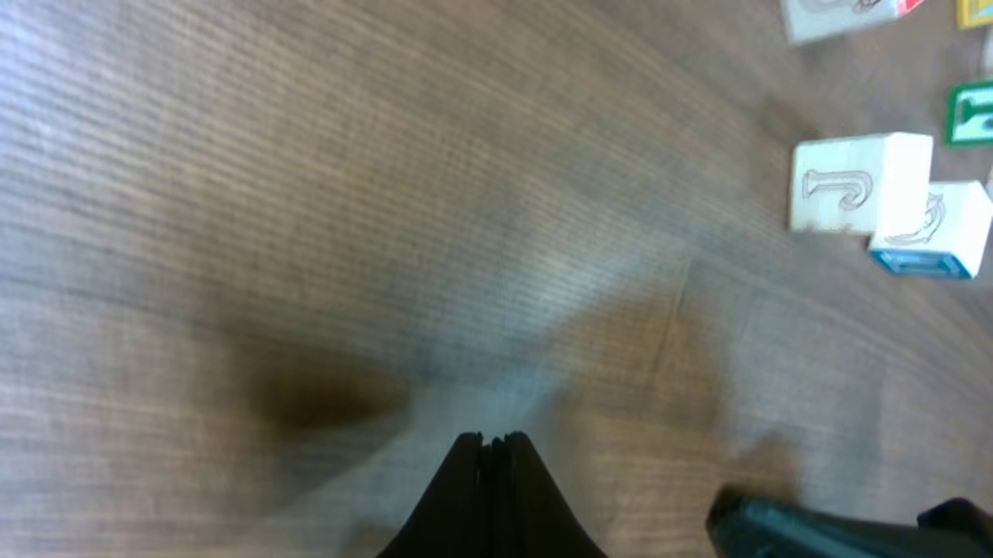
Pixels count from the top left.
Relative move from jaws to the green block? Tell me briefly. 228 mm right, 44 mm up and 184 mm forward to reach the green block.
